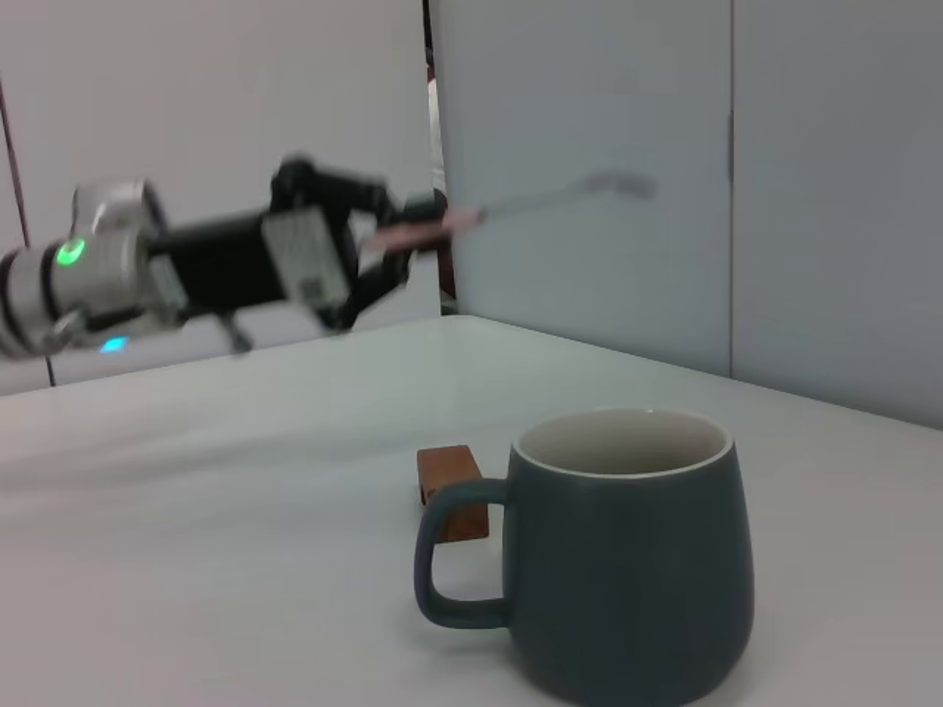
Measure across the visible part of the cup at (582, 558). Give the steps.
Physical size ≈ 11.8 cm
Edge pixels: (416, 558), (750, 558)
Size in pixels = 750 - 416 = 334 px
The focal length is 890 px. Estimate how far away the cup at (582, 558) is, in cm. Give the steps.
Distance = focal length * physical size / size in pixels = 890 * 11.8 / 334 = 31.4 cm
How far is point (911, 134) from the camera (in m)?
0.547
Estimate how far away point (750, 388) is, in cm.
67.7
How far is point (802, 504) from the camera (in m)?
0.467
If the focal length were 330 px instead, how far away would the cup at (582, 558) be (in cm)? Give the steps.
Distance = focal length * physical size / size in pixels = 330 * 11.8 / 334 = 11.7 cm
